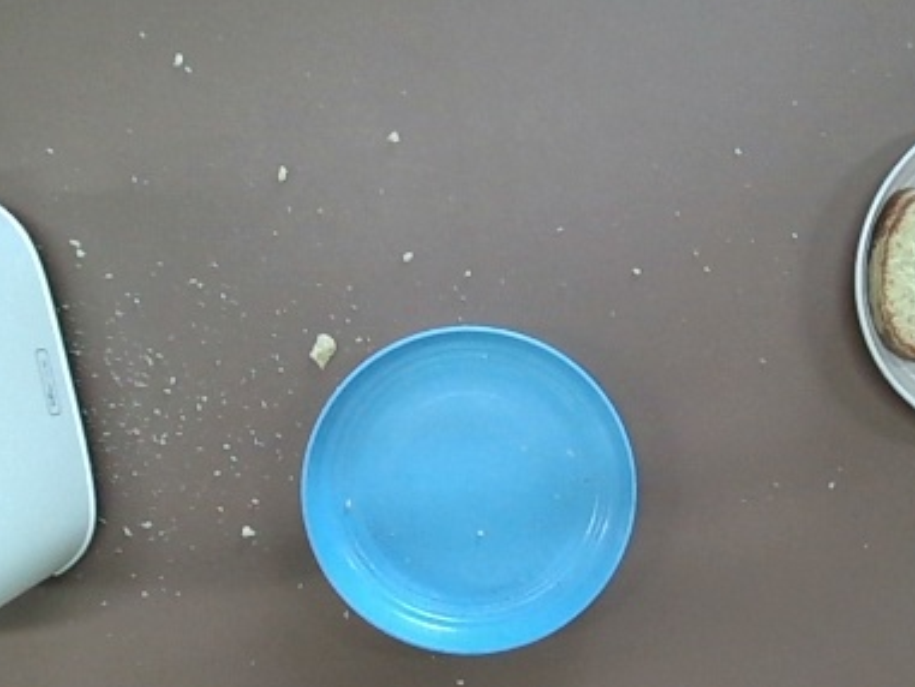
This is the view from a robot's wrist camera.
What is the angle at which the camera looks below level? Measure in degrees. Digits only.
87
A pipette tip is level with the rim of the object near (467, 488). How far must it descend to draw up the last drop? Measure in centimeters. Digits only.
1.6
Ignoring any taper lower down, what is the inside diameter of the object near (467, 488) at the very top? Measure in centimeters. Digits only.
18.5
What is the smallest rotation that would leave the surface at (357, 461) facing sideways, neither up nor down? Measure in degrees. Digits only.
76
